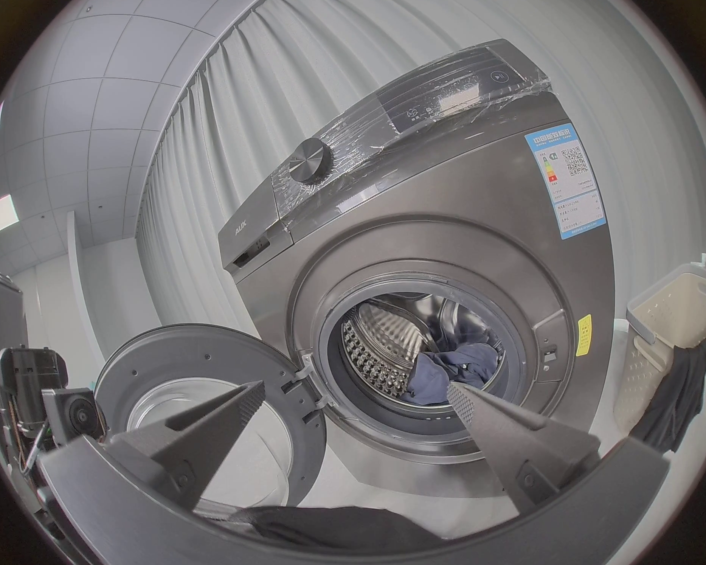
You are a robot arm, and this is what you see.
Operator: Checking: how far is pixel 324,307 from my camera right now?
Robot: 12 inches
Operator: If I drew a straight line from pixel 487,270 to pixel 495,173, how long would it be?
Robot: 4 inches
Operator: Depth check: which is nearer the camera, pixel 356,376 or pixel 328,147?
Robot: Pixel 328,147
